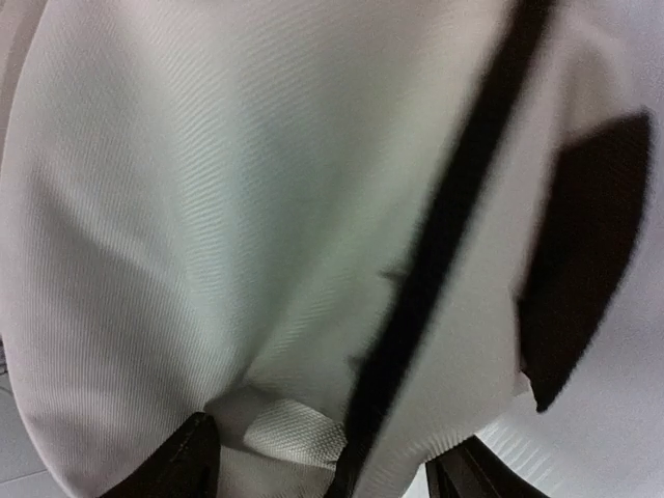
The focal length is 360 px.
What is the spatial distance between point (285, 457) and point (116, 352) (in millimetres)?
58

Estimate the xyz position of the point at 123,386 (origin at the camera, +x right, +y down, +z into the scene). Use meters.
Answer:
(-0.060, 0.041, 0.090)

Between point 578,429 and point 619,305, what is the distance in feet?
0.132

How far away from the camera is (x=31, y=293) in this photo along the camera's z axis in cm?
8.3

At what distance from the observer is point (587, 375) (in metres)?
0.079

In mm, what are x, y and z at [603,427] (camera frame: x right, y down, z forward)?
(84, 54, 76)

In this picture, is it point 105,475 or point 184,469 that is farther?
point 105,475

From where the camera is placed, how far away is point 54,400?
89 mm

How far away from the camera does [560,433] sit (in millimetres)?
84

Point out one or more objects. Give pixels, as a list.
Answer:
- black strap [457,218]

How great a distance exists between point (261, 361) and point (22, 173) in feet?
0.296

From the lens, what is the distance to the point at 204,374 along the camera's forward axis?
0.296 ft

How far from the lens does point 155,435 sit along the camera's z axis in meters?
0.093

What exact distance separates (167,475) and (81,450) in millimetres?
67

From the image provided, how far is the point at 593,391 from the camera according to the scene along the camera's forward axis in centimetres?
7.8

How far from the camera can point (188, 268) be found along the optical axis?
0.085m

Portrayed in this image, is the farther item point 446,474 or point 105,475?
point 105,475
